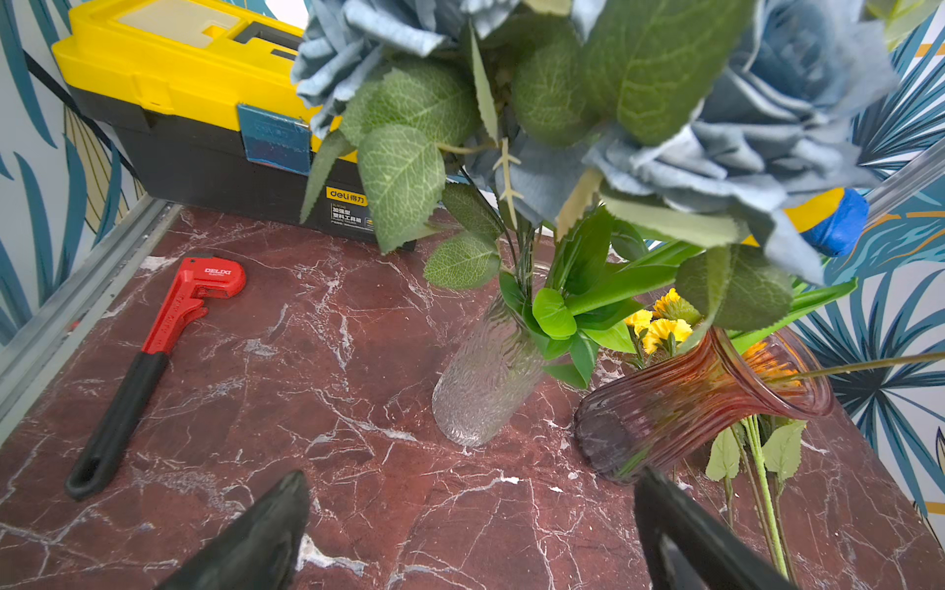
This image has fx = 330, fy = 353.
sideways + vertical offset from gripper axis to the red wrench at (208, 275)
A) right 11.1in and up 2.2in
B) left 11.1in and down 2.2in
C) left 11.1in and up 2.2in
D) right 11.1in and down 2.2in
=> B
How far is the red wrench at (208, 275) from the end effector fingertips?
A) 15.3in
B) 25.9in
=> A
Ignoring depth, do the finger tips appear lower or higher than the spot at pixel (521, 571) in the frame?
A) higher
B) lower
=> A
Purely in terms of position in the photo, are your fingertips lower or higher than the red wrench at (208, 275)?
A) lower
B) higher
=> A
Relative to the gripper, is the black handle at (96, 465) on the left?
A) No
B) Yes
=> B
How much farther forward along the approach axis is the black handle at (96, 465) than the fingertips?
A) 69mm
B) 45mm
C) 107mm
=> C
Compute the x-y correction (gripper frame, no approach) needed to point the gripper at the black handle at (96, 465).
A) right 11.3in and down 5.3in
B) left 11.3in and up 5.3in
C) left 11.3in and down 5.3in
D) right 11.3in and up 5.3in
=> C
